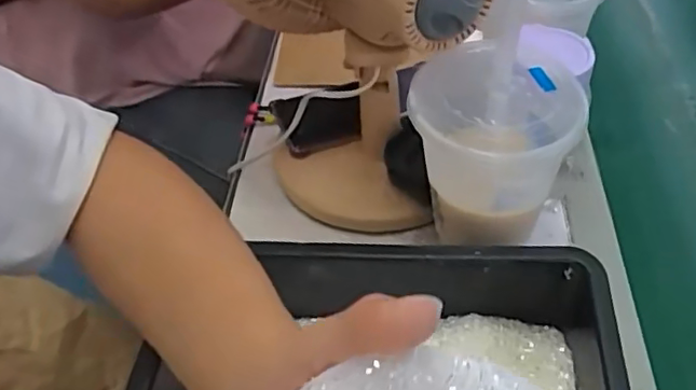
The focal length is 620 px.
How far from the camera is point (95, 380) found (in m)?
0.726

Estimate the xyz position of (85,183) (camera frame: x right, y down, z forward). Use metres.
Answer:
(-0.137, -0.006, 0.371)

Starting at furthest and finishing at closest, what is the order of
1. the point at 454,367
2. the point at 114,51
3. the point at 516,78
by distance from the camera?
1. the point at 114,51
2. the point at 516,78
3. the point at 454,367

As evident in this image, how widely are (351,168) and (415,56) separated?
0.134m

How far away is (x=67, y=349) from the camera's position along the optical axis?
0.690 meters

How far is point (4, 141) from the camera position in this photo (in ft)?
1.122

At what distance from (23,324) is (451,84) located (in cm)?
47.6

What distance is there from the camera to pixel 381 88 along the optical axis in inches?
19.96

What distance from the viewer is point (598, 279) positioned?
37.9cm

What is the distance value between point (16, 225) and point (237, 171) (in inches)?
10.15

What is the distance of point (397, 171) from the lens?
0.500 metres

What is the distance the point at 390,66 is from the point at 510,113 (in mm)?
128

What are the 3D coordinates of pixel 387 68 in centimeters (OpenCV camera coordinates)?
(3.3, -9.7, 47.6)

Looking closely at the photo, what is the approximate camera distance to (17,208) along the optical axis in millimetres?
350

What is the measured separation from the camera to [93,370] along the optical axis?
726 millimetres

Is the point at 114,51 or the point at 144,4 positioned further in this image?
the point at 114,51

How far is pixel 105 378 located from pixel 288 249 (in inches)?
16.84

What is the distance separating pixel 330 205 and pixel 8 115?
0.815 feet

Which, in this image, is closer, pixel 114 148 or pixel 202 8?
pixel 114 148

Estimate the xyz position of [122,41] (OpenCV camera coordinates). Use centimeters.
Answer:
(-26.2, -18.6, 81.9)

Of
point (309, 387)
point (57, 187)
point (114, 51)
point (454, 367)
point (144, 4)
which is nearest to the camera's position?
point (454, 367)

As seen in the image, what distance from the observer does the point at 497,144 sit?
0.361 m
